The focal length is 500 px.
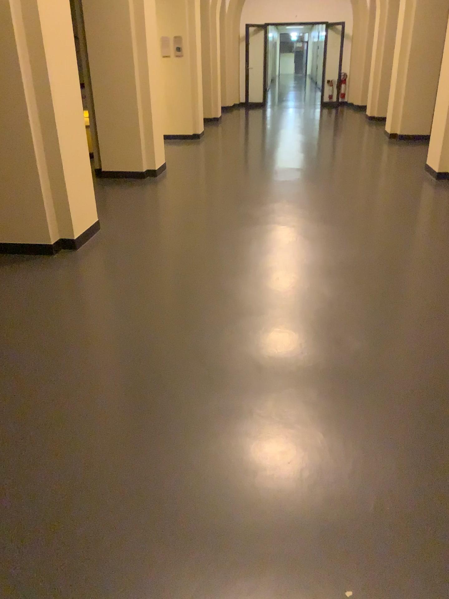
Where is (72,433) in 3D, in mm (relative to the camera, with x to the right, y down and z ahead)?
(-615, 570, 2020)

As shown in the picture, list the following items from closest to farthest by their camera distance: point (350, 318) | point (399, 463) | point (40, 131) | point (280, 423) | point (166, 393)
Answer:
point (399, 463)
point (280, 423)
point (166, 393)
point (350, 318)
point (40, 131)

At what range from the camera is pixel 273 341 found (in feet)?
8.72

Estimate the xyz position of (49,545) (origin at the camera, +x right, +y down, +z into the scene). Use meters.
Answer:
(-0.55, 0.80, 1.57)

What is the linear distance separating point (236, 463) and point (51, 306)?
1.74 meters

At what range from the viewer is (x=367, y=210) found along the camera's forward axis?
188 inches

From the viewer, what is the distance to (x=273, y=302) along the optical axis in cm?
309

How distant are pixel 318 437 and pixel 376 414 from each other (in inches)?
11.9

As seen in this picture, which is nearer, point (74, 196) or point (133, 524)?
point (133, 524)

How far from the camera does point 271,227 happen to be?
436cm

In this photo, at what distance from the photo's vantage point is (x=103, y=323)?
2.87 m

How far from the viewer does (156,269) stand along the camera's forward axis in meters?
3.58

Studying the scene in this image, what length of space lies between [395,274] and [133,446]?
89.9 inches

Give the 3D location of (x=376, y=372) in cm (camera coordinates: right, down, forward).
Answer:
(74, 38, 239)

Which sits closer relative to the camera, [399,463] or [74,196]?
[399,463]

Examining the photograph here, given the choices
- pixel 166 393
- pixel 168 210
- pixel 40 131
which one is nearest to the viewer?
pixel 166 393

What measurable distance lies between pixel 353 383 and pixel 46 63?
2.95 meters

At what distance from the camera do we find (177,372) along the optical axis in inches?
94.9

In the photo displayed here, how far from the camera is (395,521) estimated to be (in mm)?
1626

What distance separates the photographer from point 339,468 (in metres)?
1.84

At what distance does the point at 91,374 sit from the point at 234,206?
114 inches

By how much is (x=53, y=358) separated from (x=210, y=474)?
114cm

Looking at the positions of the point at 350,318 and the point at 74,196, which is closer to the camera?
the point at 350,318
